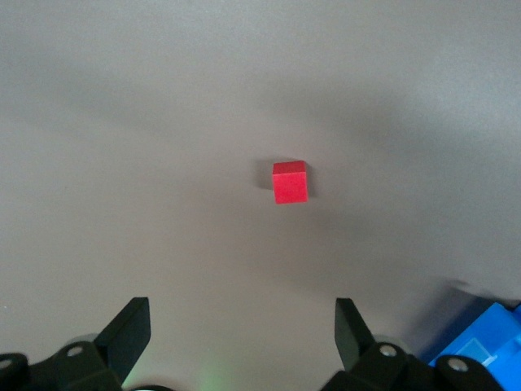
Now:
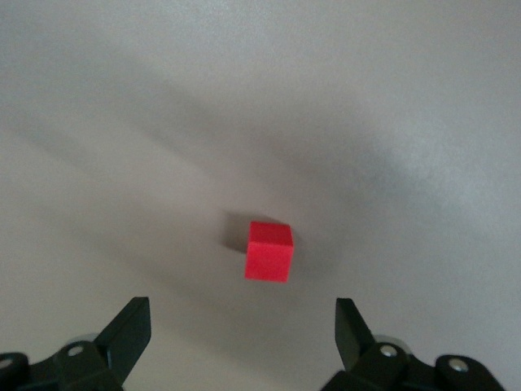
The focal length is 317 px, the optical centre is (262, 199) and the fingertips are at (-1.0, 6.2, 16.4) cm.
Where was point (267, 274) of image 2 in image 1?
[290, 197]
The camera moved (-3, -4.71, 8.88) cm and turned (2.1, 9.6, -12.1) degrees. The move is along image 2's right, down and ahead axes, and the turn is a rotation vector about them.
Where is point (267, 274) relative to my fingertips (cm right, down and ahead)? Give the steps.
In image 1: (290, 197)
Lens distortion: small
With the camera's turn undone = (290, 197) rotated by (-2.1, -9.6, 12.1) degrees = (236, 209)
Disparity in y = 209 - 274 = -65 px
Pixels from centre = 209 - 199 = 10 px
Depth = (focal length · move down - pixels from centre · move ahead) / disparity = (317 · (-4.71) - 10 · 8.88) / (-65) = (-1493.07 - 88.8) / (-65) = -1581.87 / (-65) = 24.3 cm
Right of the camera = (x - centre x) · depth / focal length = (267 - 262) · 24.3 / 317 = 0.4 cm
Down from the camera = (y - centre y) · depth / focal length = (274 - 199) · 24.3 / 317 = 5.7 cm
From the fingertips = (right, down, depth) - fingertips = (0.4, 5.7, 24.3) - (-1.0, 6.2, 16.4) = (1.4, -0.5, 7.9) cm
Between the fingers? no
